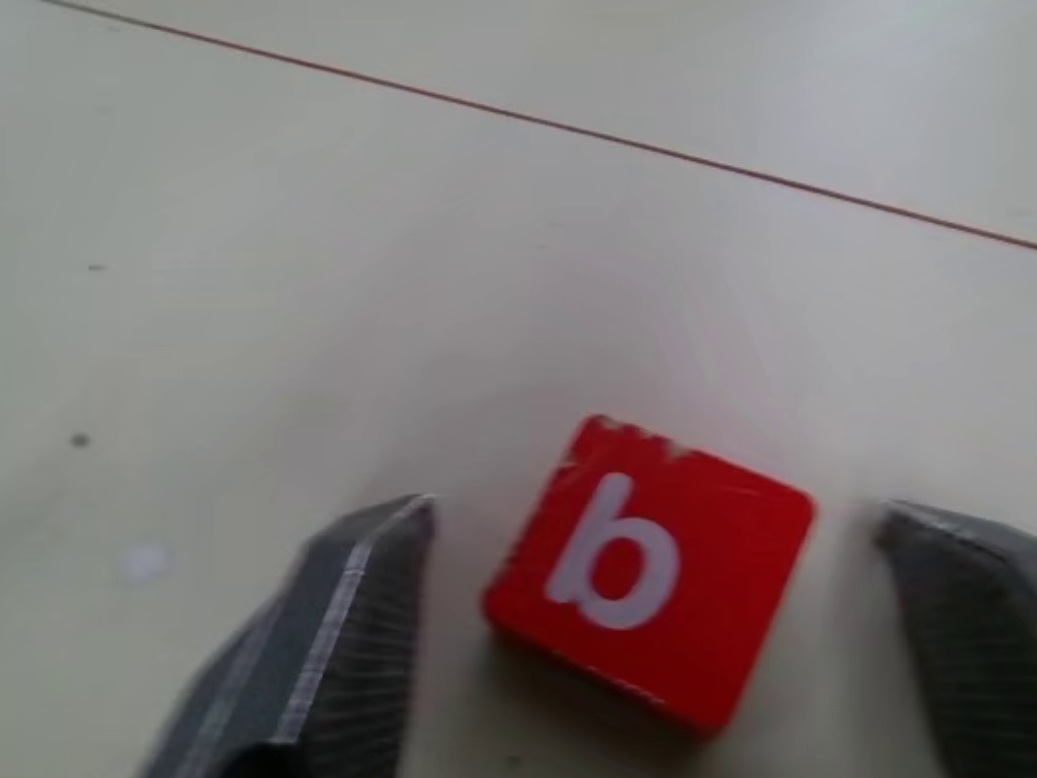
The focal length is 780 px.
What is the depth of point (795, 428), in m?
0.106
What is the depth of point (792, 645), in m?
0.093
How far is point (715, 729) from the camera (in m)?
0.079
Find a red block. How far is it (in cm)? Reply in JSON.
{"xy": [644, 572], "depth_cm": 8.8}
